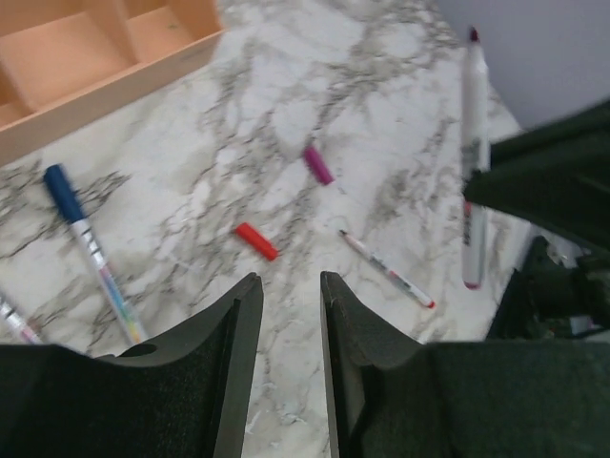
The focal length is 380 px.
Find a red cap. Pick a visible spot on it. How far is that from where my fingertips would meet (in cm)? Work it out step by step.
Where the fingertips would meet: at (290, 280), depth: about 14.9 cm
Red cap: at (244, 229), depth: about 30.9 cm
Ahead = object depth - fingertip depth = 30.9 - 14.9 = 16.0 cm
Right of the fingertips: about -4.6 cm
Down from the fingertips: about -2.2 cm
Distance = sqrt(ahead^2 + right^2 + down^2) = sqrt(16.0^2 + (-4.6)^2 + (-2.2)^2) = 16.8 cm
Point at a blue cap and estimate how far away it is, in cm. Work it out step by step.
Position in the image: (55, 180)
Edge pixels: (49, 167), (75, 221)
Size in the image = sqrt((75 - 49)^2 + (221 - 167)^2) = 60 px
Physical size: about 4.0 cm
Depth = focal length * physical size / size in the image = 380 * 4.0 / 60 = 25.3 cm
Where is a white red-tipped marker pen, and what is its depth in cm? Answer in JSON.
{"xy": [475, 88], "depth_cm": 12.5}
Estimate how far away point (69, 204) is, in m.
0.247
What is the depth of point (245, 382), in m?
0.111
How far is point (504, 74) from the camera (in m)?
0.620
